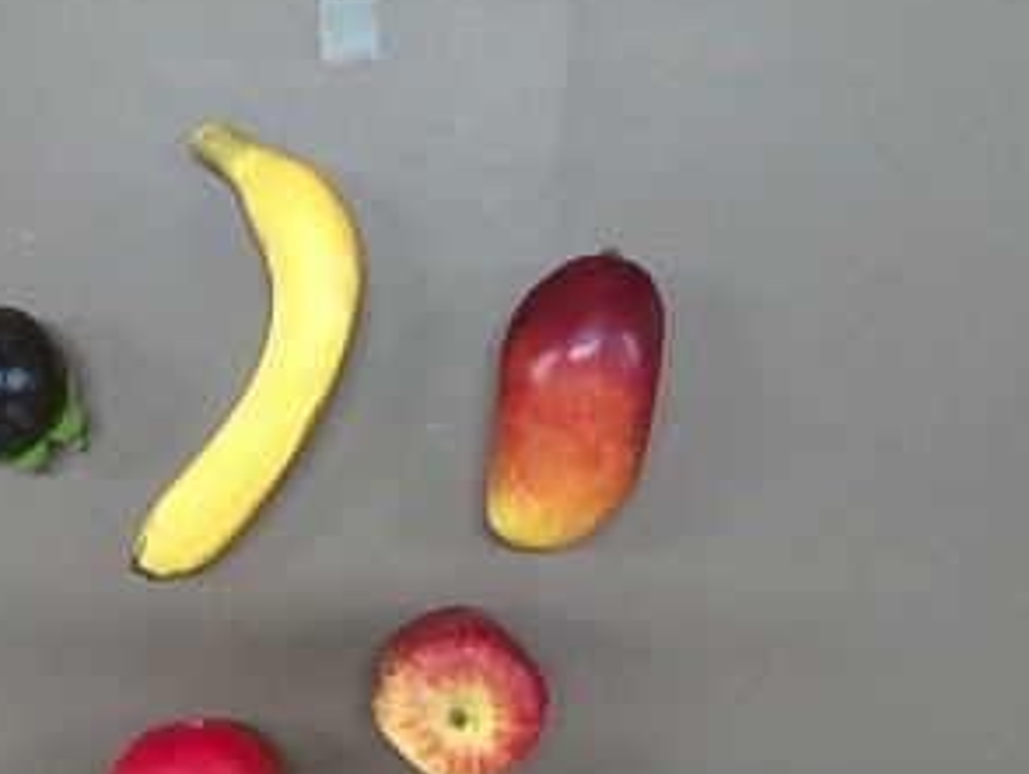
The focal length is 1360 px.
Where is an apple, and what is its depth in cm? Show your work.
Location: (456, 698)
Edges: (396, 636), (522, 762)
Apparent size = √((522 - 396)² + (762 - 636)²) = 178 px
True size ≈ 7.0 cm
Depth = focal length × true size / apparent size = 1360 × 7.0 / 178 = 53.5 cm
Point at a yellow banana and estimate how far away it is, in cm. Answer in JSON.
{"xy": [278, 358], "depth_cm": 54.8}
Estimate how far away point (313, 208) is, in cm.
54.6
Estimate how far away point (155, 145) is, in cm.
57.4
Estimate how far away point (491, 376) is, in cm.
57.8
